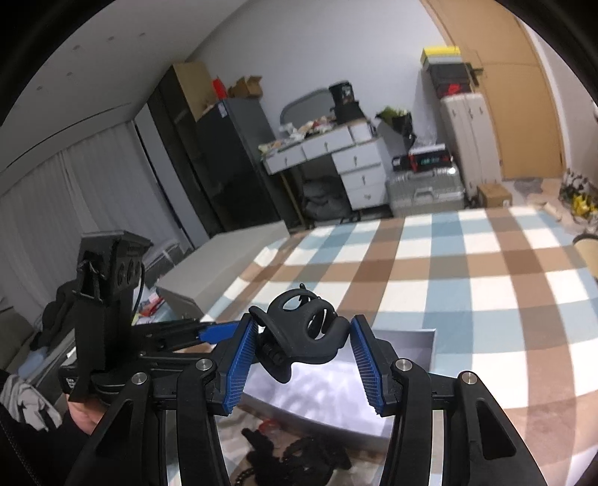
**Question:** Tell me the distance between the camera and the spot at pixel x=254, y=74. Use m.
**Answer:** 1.74

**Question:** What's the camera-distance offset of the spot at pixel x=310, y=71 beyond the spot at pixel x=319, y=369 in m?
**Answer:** 1.30

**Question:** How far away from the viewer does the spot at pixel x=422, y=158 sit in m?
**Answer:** 1.07

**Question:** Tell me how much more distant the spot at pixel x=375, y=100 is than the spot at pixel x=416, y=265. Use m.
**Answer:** 1.16

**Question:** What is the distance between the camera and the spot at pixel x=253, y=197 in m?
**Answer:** 2.06

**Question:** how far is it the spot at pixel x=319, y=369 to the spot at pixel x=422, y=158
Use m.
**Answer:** 1.25

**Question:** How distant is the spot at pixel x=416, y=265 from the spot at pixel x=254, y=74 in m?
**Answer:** 2.46

